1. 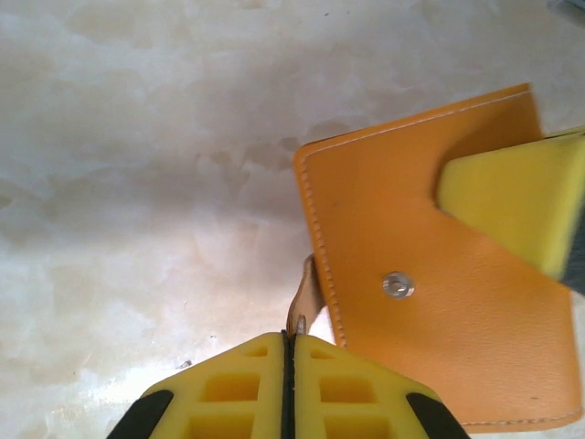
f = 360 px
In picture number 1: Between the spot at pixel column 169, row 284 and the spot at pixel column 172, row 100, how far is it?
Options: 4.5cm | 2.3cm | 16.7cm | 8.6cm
8.6cm
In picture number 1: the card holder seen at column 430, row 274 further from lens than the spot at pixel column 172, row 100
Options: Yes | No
No
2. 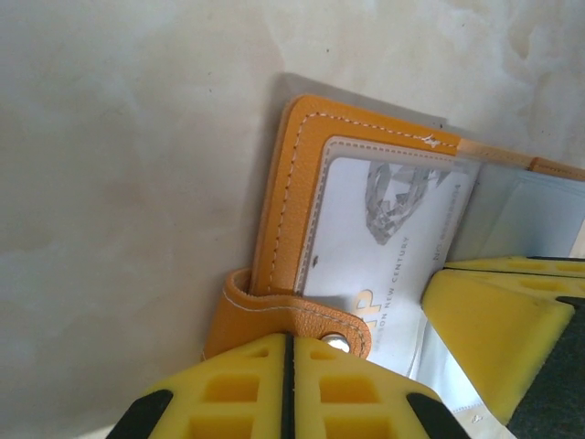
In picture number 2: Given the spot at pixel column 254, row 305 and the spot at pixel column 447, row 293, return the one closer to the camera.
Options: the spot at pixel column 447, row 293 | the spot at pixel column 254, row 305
the spot at pixel column 254, row 305
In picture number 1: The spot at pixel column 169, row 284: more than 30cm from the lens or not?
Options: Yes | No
No
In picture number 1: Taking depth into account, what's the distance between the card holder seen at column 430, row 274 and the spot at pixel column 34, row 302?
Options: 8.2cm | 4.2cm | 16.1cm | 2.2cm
16.1cm
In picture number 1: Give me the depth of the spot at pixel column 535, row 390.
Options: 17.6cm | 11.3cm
11.3cm
